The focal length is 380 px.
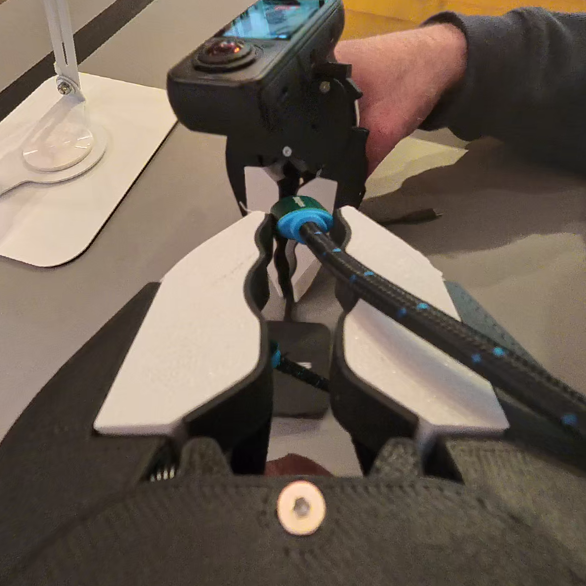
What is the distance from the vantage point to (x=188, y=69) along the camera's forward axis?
134mm

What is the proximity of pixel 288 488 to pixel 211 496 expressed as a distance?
0.01 meters

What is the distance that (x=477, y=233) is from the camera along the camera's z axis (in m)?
0.31

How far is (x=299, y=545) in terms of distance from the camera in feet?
0.17

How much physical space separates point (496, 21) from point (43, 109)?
0.42 metres

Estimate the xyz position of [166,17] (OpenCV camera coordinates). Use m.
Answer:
(-0.166, -0.363, 0.461)

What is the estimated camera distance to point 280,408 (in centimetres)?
25.5

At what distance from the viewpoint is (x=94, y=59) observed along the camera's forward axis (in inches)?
16.69

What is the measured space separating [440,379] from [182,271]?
2.55 inches

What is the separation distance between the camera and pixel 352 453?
0.25m

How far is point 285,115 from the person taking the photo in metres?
0.15

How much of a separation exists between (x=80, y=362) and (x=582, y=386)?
305mm

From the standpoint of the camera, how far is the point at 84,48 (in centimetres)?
43.4

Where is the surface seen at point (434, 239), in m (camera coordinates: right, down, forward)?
(0.119, -0.047, 0.313)

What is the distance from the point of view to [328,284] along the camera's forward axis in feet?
0.98

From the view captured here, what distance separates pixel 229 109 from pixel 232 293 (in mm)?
79

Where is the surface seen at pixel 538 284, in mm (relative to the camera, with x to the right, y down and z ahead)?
(192, -8, 294)

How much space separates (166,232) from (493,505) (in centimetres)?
31.0
